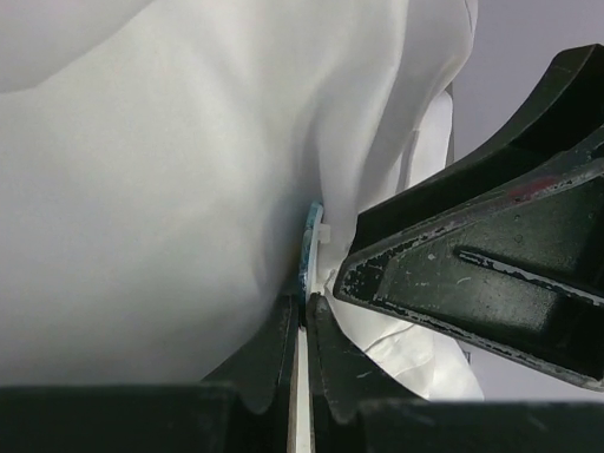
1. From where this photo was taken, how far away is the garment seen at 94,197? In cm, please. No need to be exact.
8 cm
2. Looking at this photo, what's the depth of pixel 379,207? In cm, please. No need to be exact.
16 cm
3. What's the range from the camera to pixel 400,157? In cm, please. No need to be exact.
22 cm
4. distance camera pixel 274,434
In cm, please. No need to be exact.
4 cm
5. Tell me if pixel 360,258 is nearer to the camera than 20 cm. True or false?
true
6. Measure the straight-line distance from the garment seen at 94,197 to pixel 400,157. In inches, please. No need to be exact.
7 in
